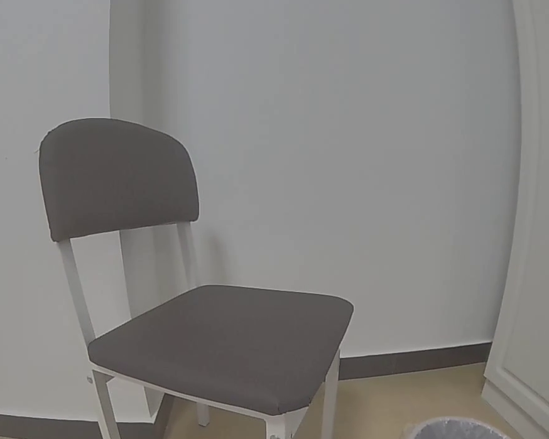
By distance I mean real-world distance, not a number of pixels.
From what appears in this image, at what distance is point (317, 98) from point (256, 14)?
0.31 metres

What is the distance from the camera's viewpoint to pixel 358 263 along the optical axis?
1.03 meters

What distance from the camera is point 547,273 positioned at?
2.344ft

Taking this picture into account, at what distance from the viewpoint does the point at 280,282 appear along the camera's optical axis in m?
1.00

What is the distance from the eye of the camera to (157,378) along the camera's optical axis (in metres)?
0.38

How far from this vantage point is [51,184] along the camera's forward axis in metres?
0.43

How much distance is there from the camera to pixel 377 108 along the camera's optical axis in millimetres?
985

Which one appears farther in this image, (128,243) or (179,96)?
(179,96)

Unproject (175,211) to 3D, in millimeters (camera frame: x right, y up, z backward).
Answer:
(-213, 23, -698)

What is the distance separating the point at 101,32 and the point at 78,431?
98.3cm

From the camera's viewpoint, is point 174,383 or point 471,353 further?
point 471,353

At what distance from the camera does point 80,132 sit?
488 mm

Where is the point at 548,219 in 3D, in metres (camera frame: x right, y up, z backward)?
(0.723, 0.042, -0.730)

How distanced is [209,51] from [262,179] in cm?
40.2

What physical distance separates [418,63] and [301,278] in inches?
30.89

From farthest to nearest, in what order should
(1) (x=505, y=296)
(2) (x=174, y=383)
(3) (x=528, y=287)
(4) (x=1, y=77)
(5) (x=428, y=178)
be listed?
(5) (x=428, y=178), (1) (x=505, y=296), (3) (x=528, y=287), (4) (x=1, y=77), (2) (x=174, y=383)

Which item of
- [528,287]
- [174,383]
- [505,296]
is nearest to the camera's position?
[174,383]

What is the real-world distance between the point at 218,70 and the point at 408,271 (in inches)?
33.80

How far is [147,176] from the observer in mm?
621

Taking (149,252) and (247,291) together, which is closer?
(247,291)

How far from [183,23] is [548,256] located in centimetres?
118.3

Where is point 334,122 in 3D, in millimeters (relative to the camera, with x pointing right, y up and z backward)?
(175, 291, -974)

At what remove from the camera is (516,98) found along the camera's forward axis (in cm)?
102.7
